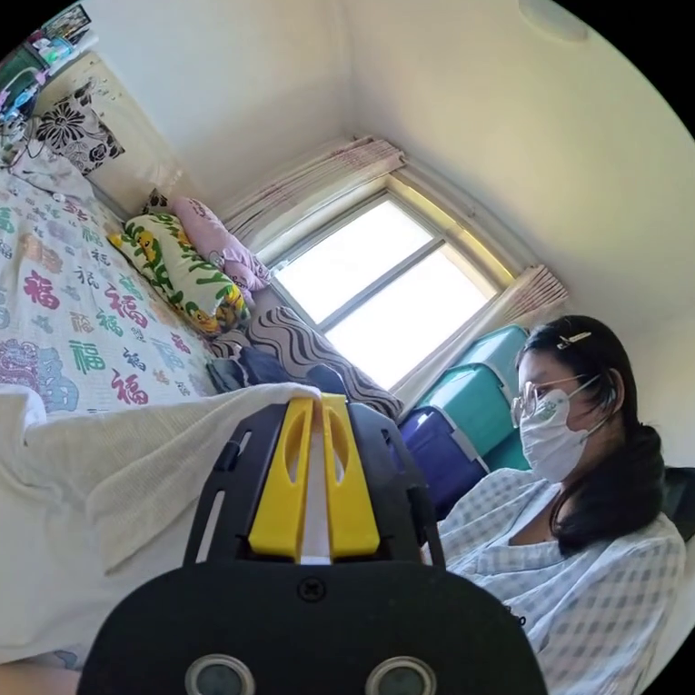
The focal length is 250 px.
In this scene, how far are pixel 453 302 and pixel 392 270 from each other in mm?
792

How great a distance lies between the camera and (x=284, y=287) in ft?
9.59

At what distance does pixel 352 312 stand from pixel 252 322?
1.09 metres

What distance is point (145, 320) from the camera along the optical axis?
1133 millimetres

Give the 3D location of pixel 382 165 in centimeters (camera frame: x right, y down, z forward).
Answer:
(51.5, -242.3, 295.5)

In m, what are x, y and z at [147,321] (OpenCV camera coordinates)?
(-1.098, -0.190, 1.144)

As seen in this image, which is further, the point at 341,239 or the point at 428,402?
the point at 341,239

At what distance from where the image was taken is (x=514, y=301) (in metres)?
2.33

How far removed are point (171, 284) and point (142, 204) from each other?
137.4 centimetres

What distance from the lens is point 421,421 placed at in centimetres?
151.4

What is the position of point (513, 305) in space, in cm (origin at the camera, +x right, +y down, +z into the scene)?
(169.7, -47.7, 232.0)

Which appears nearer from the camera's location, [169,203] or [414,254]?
[169,203]

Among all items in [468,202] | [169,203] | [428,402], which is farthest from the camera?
[468,202]

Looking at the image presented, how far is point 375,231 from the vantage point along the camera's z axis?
10.317 ft

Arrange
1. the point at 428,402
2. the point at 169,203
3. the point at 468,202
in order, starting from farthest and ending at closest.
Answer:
the point at 468,202 > the point at 169,203 > the point at 428,402

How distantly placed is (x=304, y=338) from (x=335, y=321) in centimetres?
73.1

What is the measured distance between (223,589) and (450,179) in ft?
12.46

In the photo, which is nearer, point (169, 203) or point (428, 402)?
point (428, 402)

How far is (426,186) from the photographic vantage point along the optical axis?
9.722 feet

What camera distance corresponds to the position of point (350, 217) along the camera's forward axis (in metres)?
3.18

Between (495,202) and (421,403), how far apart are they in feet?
8.44

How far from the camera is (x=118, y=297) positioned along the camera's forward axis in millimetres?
979

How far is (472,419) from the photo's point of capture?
144.3cm
